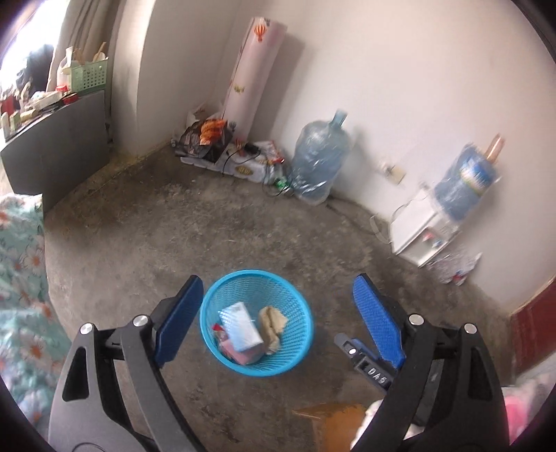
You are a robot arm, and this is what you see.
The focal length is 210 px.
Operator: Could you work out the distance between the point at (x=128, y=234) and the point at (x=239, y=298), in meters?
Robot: 0.492 m
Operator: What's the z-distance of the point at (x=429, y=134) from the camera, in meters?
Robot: 0.894 m
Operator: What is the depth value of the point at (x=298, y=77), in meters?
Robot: 0.978 m
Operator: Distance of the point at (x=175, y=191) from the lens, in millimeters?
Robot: 874 mm
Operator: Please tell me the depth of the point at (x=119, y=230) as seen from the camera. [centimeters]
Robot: 64.9 cm
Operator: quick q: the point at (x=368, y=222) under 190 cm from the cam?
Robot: Yes
